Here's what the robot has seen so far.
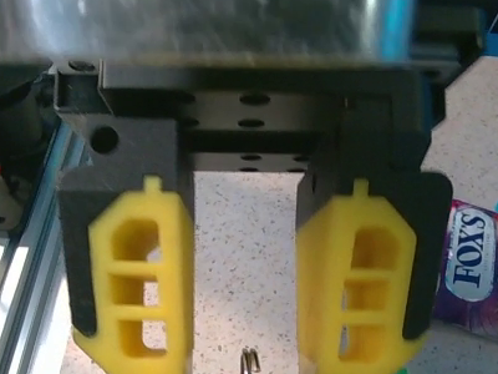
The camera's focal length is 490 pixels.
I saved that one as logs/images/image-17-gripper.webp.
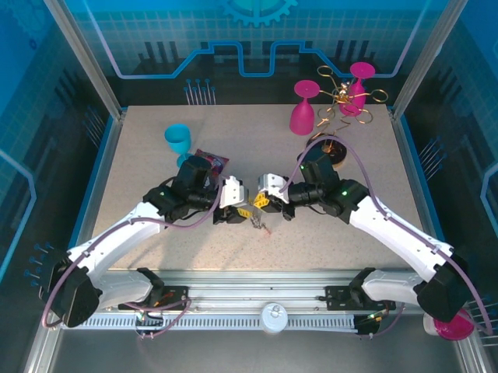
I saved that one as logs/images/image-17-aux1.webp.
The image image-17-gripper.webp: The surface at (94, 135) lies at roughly 0.110 metres from the camera.
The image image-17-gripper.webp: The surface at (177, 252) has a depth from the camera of 0.107 metres.
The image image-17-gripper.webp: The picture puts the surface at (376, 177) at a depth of 0.109 metres.
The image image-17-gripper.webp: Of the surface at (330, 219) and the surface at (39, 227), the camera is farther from the surface at (39, 227).
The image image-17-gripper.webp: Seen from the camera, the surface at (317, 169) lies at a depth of 0.134 metres.
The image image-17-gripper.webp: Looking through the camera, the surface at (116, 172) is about 0.107 metres away.
